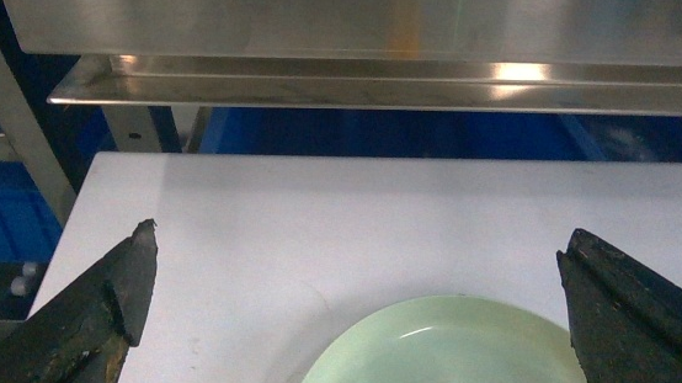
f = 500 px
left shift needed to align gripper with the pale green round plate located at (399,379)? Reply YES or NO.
NO
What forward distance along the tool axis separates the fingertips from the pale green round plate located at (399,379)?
around 7.8 centimeters
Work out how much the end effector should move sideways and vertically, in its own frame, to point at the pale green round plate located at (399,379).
right: 3.6 centimeters; down: 15.7 centimeters
